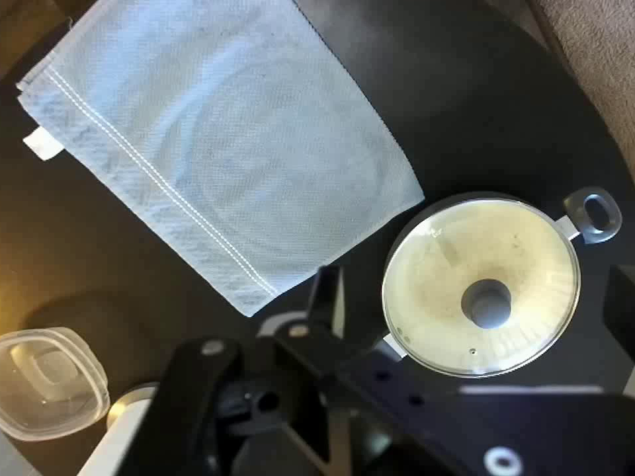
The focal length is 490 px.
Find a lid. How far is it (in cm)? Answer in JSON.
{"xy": [480, 283], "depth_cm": 62.5}
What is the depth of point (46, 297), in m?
0.703
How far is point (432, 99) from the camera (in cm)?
63.0
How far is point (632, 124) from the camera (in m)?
1.433
